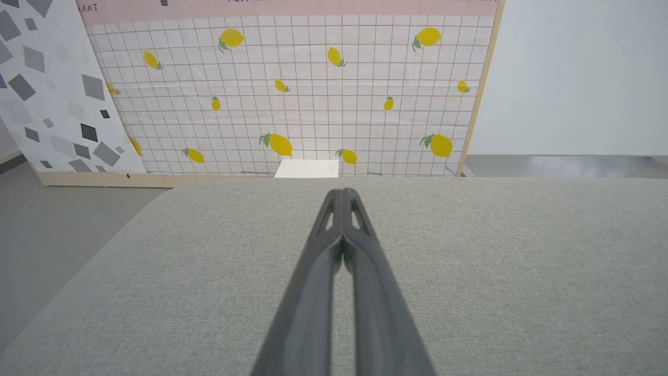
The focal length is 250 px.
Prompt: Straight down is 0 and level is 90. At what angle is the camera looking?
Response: approximately 57 deg

